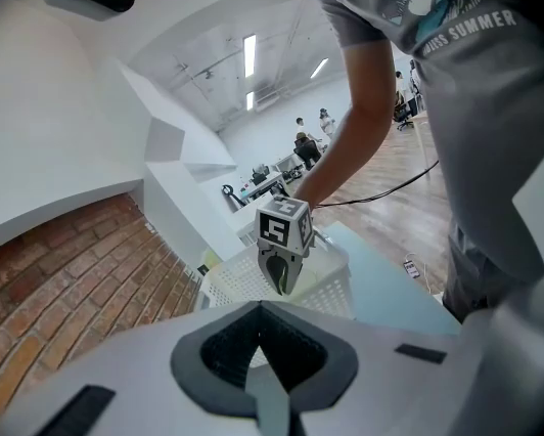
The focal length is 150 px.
**Question:** Looking at this photo, would you say the surface at (x=271, y=106) is nearer to the camera than the surface at (x=254, y=189)?
1. No
2. Yes
**Answer:** 1

**Question:** depth of the surface at (x=211, y=180)
1. 4.64 meters
2. 2.12 meters
**Answer:** 2

**Question:** What's the distance to the surface at (x=182, y=139) from the camera position?
1. 0.58 meters
2. 0.38 meters
3. 0.89 meters
4. 0.25 meters
**Answer:** 3

**Question:** Could you tell me how far apart the surface at (x=254, y=189) and the surface at (x=211, y=180) really are?
1. 4.67 meters
2. 2.30 meters
3. 1.14 meters
4. 9.46 meters
**Answer:** 3

